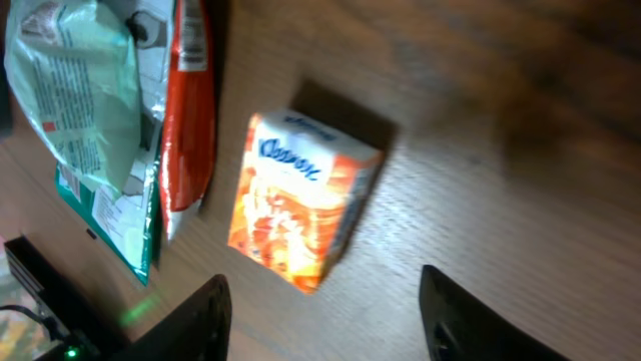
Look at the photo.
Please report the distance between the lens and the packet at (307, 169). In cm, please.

12.9 centimetres

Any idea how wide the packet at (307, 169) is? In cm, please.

5.3 centimetres

